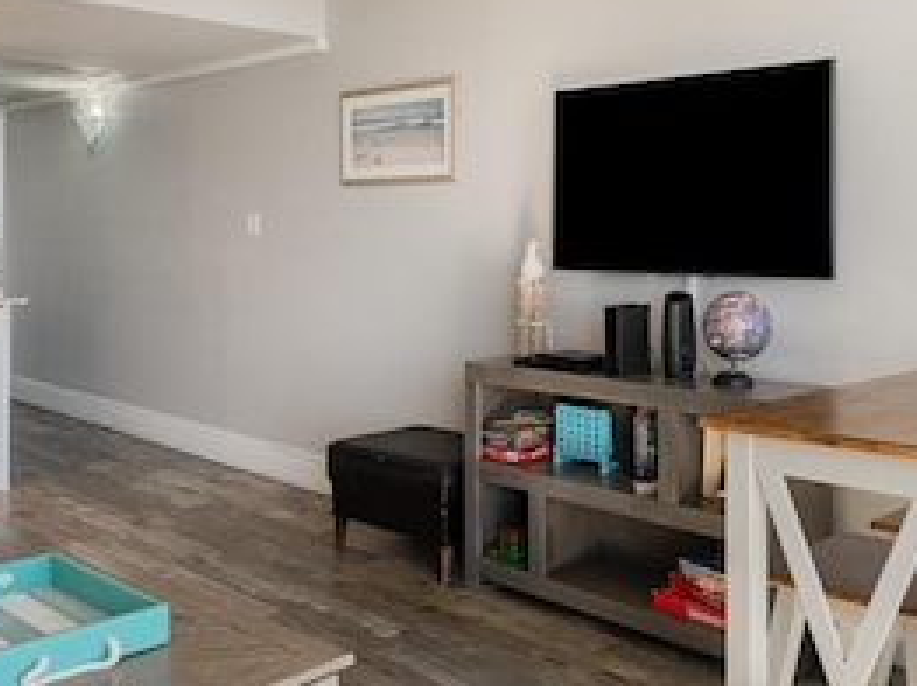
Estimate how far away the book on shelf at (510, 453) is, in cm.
364.9
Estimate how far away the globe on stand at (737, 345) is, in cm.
324.0
